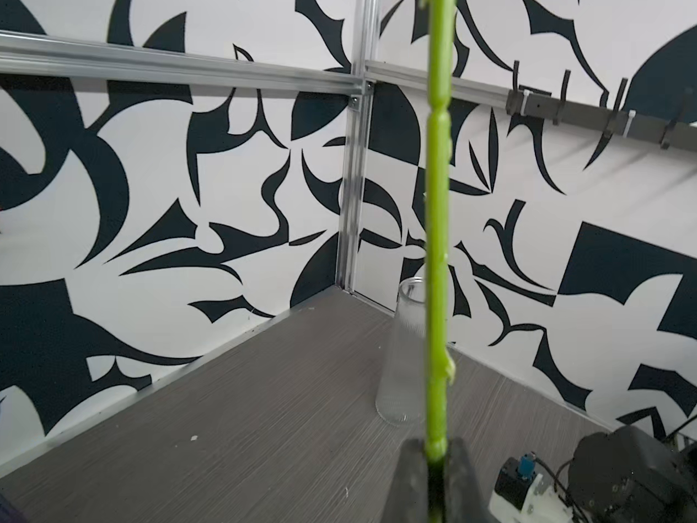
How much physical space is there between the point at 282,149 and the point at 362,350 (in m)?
0.37

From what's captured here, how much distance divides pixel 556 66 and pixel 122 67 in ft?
1.86

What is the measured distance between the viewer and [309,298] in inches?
34.09

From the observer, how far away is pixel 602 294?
1.832 ft

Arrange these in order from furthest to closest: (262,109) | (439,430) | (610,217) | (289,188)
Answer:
(289,188) > (262,109) > (610,217) > (439,430)

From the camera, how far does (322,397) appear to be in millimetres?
604

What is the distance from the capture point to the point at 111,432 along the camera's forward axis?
21.76 inches

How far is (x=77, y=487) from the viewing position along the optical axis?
1.617ft

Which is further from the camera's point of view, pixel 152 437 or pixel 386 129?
pixel 386 129

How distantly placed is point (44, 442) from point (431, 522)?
2.079 ft

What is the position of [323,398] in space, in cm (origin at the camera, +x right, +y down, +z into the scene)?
(-3.2, 19.8, 60.2)

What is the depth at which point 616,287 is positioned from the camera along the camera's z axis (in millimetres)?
540

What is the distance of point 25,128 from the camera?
1.473ft

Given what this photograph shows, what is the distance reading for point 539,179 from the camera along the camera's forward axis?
1.897 ft

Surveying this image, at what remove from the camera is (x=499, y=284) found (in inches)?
26.76

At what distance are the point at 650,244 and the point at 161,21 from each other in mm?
725

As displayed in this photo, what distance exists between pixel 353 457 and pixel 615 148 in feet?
1.87

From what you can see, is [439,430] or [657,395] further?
[657,395]

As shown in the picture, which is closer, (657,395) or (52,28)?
(52,28)

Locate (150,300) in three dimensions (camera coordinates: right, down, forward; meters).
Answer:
(-0.272, 0.051, 0.608)

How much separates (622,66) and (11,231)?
772 millimetres

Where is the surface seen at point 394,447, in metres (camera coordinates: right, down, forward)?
(0.069, 0.246, 0.527)

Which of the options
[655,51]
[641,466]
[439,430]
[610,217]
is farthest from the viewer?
[610,217]
